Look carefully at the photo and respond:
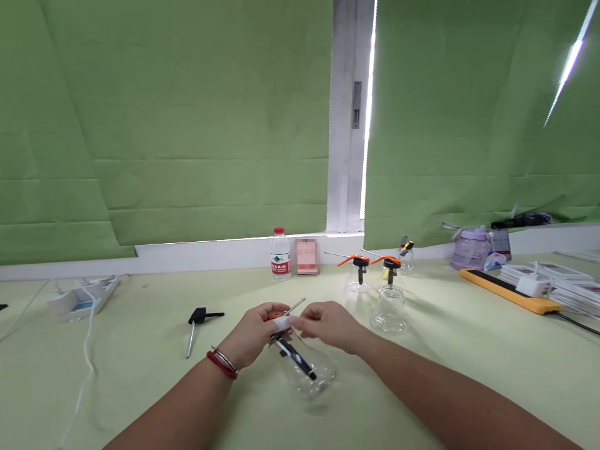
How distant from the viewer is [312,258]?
698 millimetres

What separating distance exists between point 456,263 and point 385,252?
0.247m

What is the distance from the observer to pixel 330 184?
77.4 centimetres

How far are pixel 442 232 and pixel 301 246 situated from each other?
0.571m

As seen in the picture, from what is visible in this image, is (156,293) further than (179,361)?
Yes

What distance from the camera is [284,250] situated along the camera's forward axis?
638 mm

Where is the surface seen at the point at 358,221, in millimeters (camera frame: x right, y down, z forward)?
(241, -17, 816)

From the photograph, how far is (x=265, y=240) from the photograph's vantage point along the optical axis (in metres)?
0.625

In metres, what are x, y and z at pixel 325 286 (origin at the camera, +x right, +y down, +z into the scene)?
(0.080, 0.250, 0.607)

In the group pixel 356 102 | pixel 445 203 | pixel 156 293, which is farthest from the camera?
pixel 445 203

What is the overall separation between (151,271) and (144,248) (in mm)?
113

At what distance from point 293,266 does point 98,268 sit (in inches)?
28.34

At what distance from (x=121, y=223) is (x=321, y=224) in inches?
25.88

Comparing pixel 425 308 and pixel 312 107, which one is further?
pixel 312 107

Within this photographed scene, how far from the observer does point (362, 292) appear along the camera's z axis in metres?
0.569

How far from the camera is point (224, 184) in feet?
2.008

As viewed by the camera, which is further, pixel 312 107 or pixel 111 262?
pixel 111 262

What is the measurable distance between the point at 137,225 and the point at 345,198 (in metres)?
0.730

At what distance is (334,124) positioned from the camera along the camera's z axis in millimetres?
697

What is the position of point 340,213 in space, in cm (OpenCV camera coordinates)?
(16.4, -6.1, 79.6)

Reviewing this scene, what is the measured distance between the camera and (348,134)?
0.701m

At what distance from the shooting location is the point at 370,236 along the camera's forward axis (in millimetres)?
758

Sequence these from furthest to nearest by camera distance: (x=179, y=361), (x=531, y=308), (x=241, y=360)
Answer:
(x=531, y=308), (x=179, y=361), (x=241, y=360)
